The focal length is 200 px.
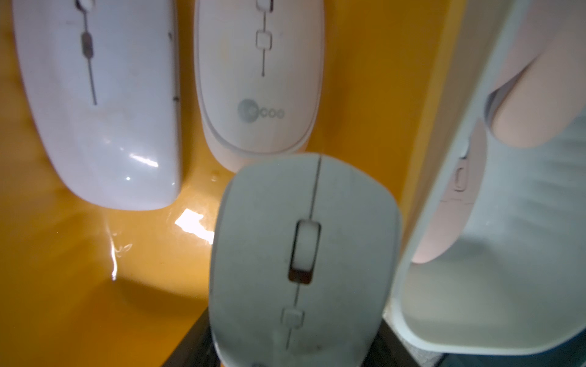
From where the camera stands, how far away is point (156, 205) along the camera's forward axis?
0.12m

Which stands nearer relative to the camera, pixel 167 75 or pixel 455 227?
pixel 167 75

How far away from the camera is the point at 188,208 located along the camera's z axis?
0.13m

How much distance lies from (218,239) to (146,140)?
67mm

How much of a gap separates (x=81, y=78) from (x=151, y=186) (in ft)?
0.16

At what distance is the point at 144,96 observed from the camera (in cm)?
9.2

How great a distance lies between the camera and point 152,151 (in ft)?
0.33

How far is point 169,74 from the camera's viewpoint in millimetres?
92

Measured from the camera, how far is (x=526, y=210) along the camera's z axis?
17.7cm

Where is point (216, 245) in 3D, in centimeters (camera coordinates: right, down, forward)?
(-2.3, 1.7, 6.6)

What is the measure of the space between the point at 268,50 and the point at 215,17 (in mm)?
25

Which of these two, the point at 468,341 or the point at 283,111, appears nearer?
the point at 283,111

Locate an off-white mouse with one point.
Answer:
(304, 253)

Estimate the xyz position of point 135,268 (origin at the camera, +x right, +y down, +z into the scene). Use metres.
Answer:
(-0.106, 0.052, 0.141)

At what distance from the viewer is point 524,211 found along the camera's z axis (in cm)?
17.7

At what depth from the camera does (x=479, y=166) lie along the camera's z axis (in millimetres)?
129

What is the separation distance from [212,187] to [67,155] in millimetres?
67

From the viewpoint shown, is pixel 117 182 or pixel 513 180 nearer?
pixel 117 182
